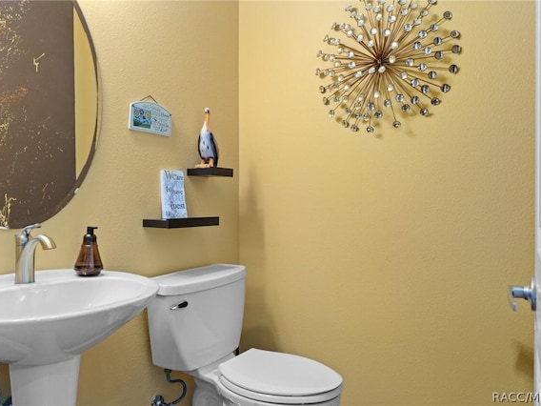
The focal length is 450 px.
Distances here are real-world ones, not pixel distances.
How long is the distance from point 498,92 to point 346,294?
0.98 metres

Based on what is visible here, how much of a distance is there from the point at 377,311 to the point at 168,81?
1277 mm

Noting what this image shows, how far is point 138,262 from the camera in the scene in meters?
1.70

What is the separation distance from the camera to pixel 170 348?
1.62 m

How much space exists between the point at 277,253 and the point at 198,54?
972mm

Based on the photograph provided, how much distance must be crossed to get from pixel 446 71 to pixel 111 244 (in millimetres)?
1398

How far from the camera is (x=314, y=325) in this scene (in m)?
2.01

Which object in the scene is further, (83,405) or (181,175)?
(181,175)

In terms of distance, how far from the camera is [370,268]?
1.88 meters

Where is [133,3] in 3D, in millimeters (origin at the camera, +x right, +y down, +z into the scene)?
(-512, -747, 1667)

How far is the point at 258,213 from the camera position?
2.17 metres

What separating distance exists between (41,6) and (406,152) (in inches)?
54.5

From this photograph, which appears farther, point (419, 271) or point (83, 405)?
point (419, 271)

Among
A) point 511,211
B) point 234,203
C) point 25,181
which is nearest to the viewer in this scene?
point 25,181

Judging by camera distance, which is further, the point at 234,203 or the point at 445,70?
the point at 234,203

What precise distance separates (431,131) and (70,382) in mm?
1494

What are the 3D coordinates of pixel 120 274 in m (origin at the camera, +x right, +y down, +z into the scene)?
(-0.48, 0.23, 1.43)

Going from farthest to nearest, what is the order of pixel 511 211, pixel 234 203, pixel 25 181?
pixel 234 203
pixel 511 211
pixel 25 181

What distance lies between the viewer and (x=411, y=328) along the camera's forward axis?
1787 millimetres

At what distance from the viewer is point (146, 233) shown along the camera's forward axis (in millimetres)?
1727

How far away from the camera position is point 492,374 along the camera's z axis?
5.42 feet

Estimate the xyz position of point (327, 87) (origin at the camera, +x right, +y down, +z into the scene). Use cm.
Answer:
(25, -51, 197)

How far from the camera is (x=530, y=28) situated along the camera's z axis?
1.59 m
